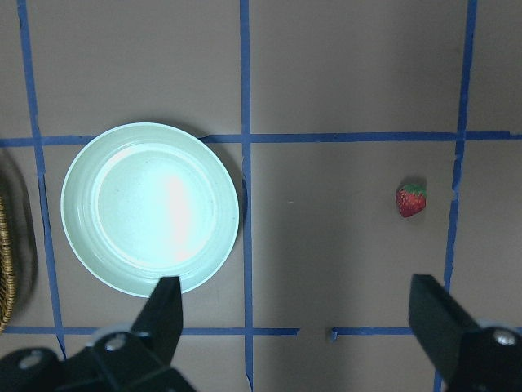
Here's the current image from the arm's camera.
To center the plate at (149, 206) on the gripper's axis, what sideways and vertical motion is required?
The alignment correction needed for the plate at (149, 206) in the tool frame is 15.2cm to the left and 3.2cm down.

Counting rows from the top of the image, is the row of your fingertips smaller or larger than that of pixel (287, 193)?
The row number is larger for the fingertips.

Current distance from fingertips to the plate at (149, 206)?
The distance from the fingertips to the plate is 31.4cm.

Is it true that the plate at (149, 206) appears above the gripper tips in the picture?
Yes.

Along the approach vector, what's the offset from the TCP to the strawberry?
To be level with the strawberry, the gripper must still advance 25.2cm.

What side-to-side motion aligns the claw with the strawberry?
Centering the tool tip on the strawberry calls for a sideways translation of 13.5cm to the right.

